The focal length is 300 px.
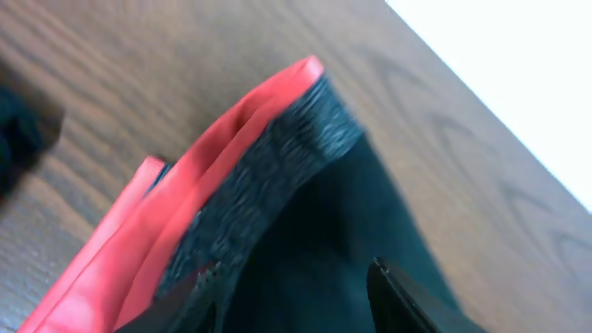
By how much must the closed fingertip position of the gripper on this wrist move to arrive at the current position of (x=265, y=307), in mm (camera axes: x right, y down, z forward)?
(-17, 44, 70)

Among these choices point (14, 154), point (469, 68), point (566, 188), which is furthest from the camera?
point (566, 188)

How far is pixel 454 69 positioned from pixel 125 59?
34.4 centimetres

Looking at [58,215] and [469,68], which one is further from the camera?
[469,68]

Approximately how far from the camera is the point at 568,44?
29.4 centimetres

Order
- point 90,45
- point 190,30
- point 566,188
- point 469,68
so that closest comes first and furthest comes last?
point 90,45 → point 190,30 → point 469,68 → point 566,188

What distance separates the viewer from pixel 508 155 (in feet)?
1.164

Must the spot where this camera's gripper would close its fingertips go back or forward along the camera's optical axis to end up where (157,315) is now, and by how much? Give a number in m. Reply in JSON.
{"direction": "back", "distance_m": 0.036}

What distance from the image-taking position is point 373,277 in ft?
0.304

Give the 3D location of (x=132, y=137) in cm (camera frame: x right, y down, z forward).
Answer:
(-8.9, -1.6, 16.0)

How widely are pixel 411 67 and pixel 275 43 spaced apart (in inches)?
6.24

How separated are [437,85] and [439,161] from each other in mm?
95

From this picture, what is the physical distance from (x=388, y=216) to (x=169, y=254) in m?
0.158

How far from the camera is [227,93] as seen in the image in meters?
0.197

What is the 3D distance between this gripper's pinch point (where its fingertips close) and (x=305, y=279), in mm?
93

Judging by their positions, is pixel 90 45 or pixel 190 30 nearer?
pixel 90 45

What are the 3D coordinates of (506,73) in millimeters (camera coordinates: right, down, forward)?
(232, -104, 332)

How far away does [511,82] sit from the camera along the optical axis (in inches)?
13.23

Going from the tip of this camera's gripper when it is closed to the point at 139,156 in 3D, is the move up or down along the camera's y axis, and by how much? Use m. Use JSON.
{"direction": "up", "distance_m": 0.039}

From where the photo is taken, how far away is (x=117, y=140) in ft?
0.513

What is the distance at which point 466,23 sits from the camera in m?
0.316

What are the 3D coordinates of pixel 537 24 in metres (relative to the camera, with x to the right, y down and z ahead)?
(0.235, -0.140, 0.293)

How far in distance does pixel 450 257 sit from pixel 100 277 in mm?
247

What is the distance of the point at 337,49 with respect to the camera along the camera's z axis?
0.264 metres

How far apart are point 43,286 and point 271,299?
0.342 feet

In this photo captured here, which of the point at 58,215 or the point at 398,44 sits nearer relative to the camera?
the point at 58,215

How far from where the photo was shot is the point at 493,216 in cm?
30.0
